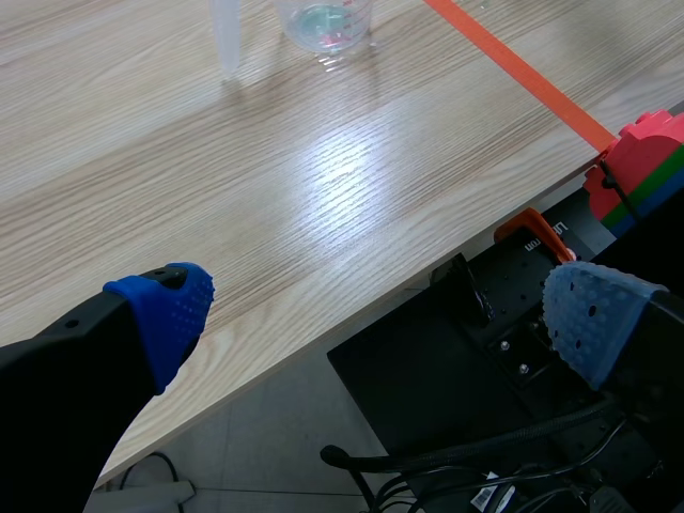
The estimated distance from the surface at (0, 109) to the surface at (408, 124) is 12.4 in.
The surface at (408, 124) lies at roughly 12.2 in from the camera.
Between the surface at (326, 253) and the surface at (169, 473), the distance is 32.9 in.
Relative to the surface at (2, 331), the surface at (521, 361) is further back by 7.7 in.
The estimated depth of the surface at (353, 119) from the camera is 12.3 in.
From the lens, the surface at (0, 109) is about 12.7 in away.
